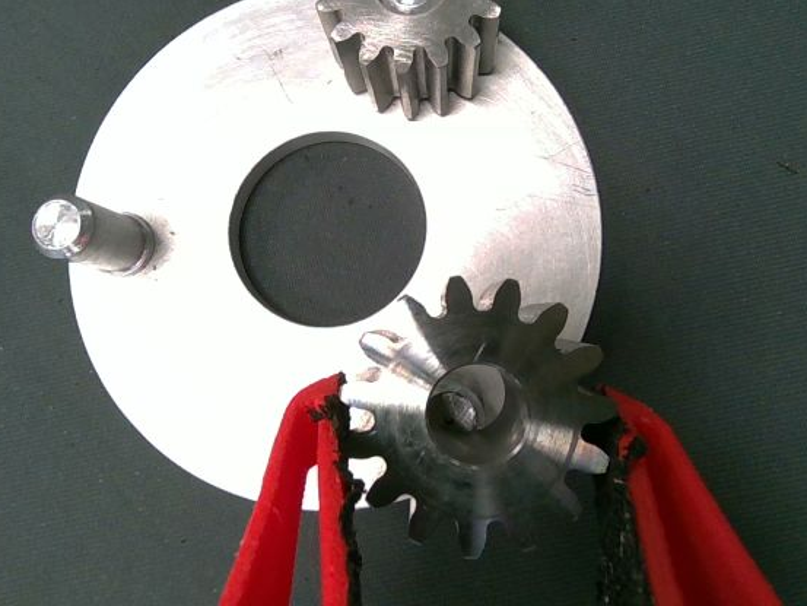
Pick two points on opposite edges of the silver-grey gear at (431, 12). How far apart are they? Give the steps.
Real span ≈ 3.9 cm
Endpoints: (318, 12), (499, 12)
Span in the image = 499 − 318 = 181 px
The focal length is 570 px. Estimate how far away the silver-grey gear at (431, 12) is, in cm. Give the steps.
Depth = focal length × real span / span in the image = 570 × 3.9 / 181 = 12.3 cm
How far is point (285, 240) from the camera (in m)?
0.149
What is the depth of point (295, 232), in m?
0.149
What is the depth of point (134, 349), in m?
0.139
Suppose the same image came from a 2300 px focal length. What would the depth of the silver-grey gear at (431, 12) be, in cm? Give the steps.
Depth = focal length × real span / span in the image = 2300 × 3.9 / 181 = 49.6 cm
